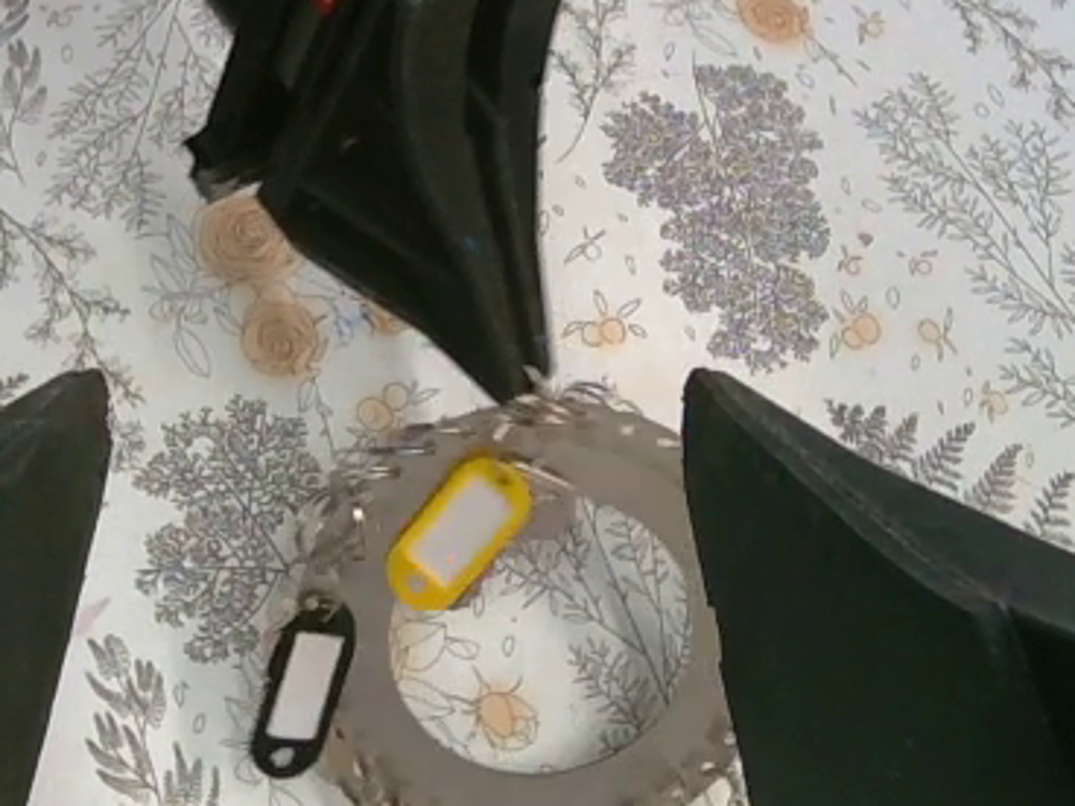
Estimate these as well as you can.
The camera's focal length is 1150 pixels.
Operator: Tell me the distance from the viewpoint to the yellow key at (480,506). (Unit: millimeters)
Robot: About 346 millimeters.
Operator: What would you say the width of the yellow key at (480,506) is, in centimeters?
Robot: About 2.7 centimeters.
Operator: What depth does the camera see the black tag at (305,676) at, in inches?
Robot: About 12.7 inches.
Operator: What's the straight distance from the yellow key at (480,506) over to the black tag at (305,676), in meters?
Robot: About 0.070 meters.
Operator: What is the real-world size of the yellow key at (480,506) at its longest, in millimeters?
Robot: About 53 millimeters.
